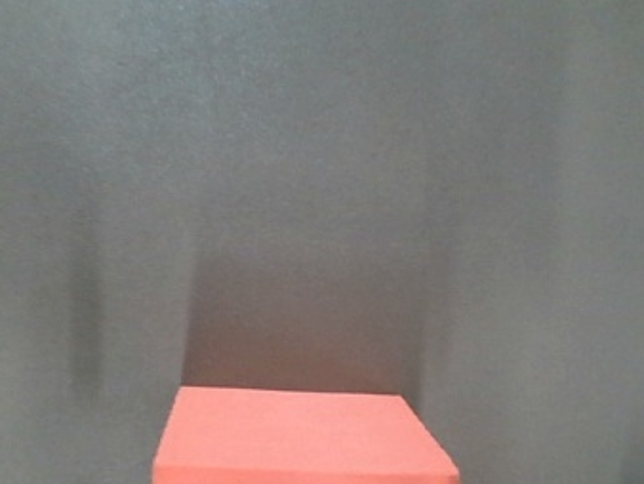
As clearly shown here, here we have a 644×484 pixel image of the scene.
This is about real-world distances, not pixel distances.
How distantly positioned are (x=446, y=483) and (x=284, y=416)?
1.82 inches

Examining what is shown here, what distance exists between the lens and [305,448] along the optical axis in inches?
6.24

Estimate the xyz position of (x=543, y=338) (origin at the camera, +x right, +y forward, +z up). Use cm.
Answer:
(6.3, 21.0, -2.7)

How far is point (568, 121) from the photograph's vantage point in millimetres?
208

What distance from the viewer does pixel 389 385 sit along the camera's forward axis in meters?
0.207

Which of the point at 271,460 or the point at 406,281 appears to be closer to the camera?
the point at 271,460

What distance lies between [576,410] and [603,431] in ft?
0.034

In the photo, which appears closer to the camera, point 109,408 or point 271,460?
point 271,460

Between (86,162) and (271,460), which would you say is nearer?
(271,460)

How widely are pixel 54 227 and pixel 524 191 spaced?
0.129 m

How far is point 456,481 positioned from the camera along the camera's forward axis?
0.150 metres

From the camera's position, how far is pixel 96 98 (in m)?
0.194

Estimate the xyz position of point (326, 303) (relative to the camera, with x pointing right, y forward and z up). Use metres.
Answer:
(0.001, 0.204, -0.017)

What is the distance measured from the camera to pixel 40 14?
192 mm

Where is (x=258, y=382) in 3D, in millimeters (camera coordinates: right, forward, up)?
(-18, 203, -39)

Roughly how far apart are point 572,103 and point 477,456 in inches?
4.02

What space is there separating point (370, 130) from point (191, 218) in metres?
0.054

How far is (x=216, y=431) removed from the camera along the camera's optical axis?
0.164m

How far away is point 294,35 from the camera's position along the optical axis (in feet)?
0.652

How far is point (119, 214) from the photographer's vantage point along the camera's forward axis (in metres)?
0.197

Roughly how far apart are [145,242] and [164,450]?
0.066 meters
